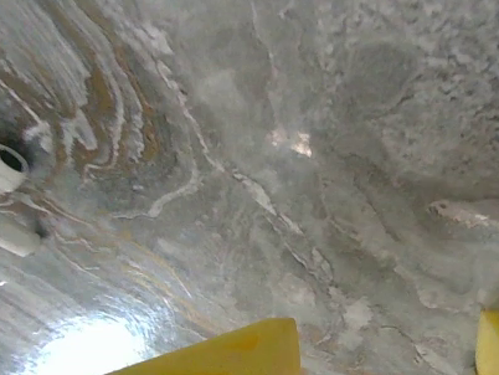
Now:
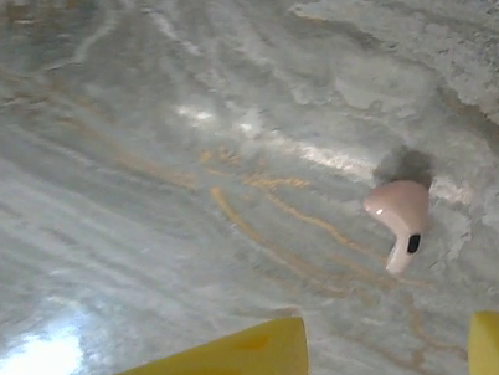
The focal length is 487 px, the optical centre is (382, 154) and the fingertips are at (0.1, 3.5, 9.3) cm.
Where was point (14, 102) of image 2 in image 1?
[76, 242]
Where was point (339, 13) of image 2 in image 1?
out of view
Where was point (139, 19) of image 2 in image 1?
[229, 184]
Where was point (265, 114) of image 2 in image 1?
[376, 309]
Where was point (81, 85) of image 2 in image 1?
[153, 239]
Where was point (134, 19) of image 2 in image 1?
[223, 183]
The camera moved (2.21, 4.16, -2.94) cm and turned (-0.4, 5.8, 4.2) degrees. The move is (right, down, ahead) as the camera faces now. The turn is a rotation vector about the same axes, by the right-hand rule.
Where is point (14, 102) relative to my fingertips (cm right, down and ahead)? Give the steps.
In image 1: (76, 242)
Lens distortion: small
Corrected for the turn = (76, 242) rotated by (0.4, -5.8, -4.2) degrees = (11, 270)
Shift in y = 270 - 102 = 168 px
Pixels from centre = 270 - 154 = 116 px
Depth = (focal length * move down - pixels from centre * move ahead) / shift = (487 * 4.16 - 116 * (-2.94)) / 168 = (2025.92 - (-341.04)) / 168 = 2366.96 / 168 = 14.1 cm
Right of the camera = (x - centre x) * depth / focal length = (14 - 382) * 14.1 / 487 = -10.7 cm
Down from the camera = (y - centre y) * depth / focal length = (102 - 154) * 14.1 / 487 = -1.5 cm
From the fingertips = (right, down, depth) - fingertips = (-10.7, -1.5, 14.1) - (0.1, 3.5, 9.3) = (-10.8, -5.0, 4.8) cm
Would the fingertips close on that exact spot? no
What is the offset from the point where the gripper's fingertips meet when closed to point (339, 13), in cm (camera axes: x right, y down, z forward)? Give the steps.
In image 1: out of view, so can't triangulate
Depth by eye ~ 11.2 cm
Right of the camera = (x - centre x) * depth / focal length = (339 - 382) * 11.2 / 487 = -1.0 cm
Down from the camera = (y - centre y) * depth / focal length = (13 - 154) * 11.2 / 487 = -3.2 cm
From the fingertips = (right, down, depth) - fingertips = (-1.0, -3.2, 11.2) - (0.1, 3.5, 9.3) = (-1.1, -6.7, 1.9) cm
Would the fingertips close on that exact spot? no
